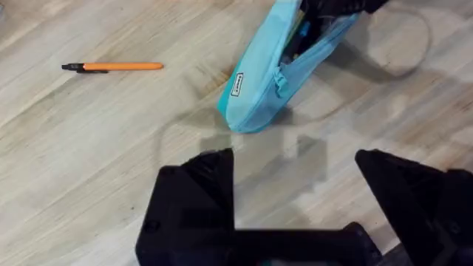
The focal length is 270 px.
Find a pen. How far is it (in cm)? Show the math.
Location: (84, 67)
Endpoints: (62, 67), (161, 67)
Size in pixels = 161 - 62 = 99 px
True size ≈ 14.4 cm
Depth = focal length × true size / size in pixels = 270 × 14.4 / 99 = 39.3 cm
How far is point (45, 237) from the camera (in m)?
0.402
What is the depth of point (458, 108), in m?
0.417
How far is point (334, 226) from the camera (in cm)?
41.4
